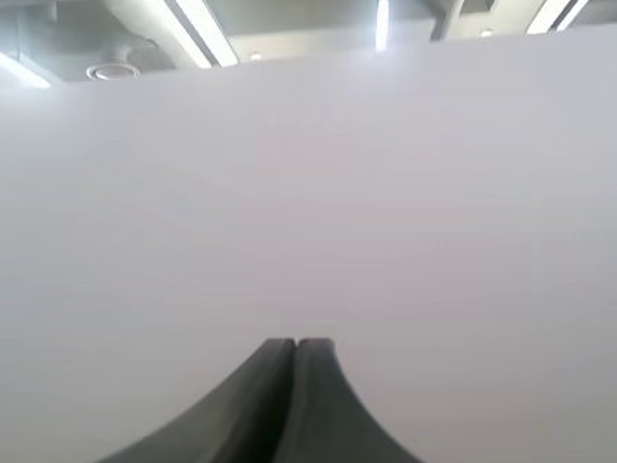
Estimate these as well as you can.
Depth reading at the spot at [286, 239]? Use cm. approx. 61.1 cm
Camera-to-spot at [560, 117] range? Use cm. approx. 58.6 cm
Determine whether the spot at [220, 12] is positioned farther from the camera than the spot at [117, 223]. yes
